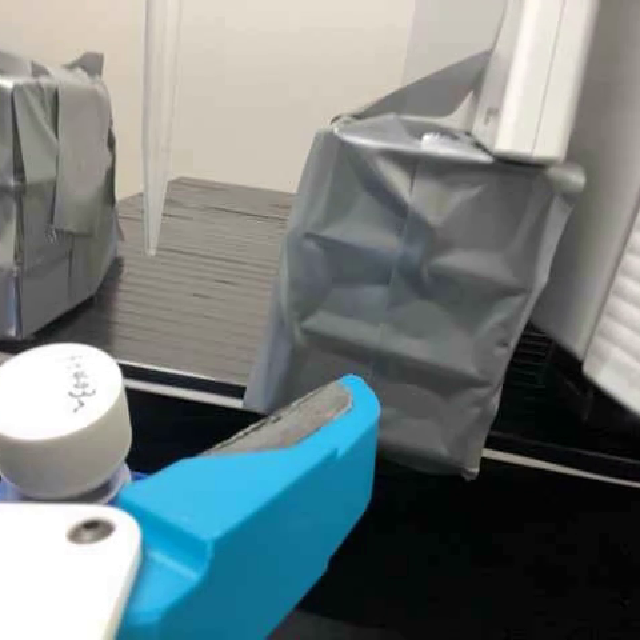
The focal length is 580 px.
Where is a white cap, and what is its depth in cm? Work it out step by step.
Pixel: (55, 416)
Edge pixels: (39, 347), (76, 494)
Size in the image = sqrt((76 - 39)**2 + (494 - 347)**2) = 152 px
Physical size ~ 4.6 cm
Depth = focal length * physical size / size in the image = 580 * 4.6 / 152 = 17.6 cm
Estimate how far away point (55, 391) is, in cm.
16.7
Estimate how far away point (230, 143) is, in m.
0.673
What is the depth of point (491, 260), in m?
0.193
